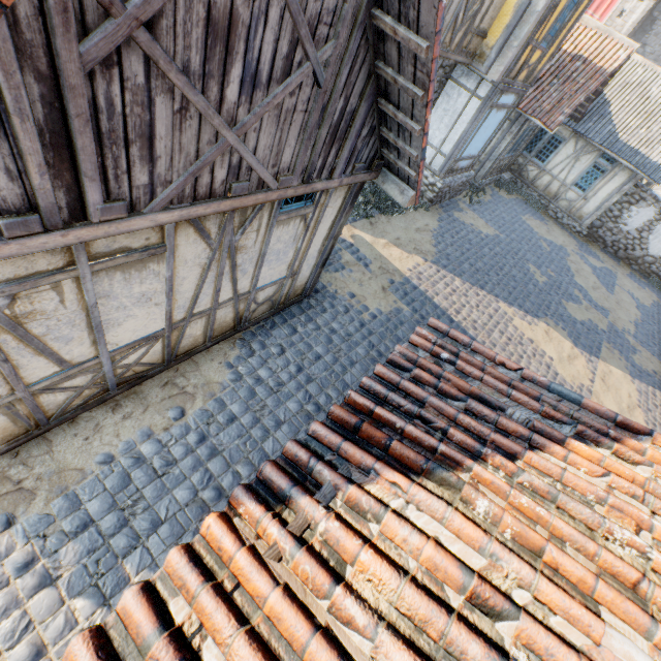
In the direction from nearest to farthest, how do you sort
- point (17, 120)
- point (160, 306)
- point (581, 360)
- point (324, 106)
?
1. point (17, 120)
2. point (324, 106)
3. point (160, 306)
4. point (581, 360)

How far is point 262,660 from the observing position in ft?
4.01

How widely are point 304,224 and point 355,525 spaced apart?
4.18 m

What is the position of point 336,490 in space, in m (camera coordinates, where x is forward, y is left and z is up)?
(1.82, -0.03, -0.88)

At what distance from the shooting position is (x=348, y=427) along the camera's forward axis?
2117mm

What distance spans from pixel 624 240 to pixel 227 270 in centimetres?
2125

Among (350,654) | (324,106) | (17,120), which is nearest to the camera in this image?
(350,654)

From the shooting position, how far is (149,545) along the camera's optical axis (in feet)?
12.5

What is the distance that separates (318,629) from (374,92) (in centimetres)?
426

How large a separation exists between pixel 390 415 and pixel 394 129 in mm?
3361

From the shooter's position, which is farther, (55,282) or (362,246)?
(362,246)

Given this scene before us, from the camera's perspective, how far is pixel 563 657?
1.35m

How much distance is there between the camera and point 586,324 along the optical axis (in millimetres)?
11477

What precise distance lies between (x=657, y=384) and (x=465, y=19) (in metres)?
12.2

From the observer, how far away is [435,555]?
1590mm

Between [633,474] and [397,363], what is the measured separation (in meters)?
1.61

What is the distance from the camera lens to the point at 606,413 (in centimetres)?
244

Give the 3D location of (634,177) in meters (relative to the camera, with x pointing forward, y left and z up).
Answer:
(15.35, -14.13, 7.12)

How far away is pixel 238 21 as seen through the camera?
2070 mm

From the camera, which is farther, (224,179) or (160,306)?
(160,306)

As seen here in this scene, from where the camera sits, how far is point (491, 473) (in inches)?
76.0

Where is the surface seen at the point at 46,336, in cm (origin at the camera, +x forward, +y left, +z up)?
(309, 265, -5)

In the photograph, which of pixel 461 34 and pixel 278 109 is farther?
pixel 461 34
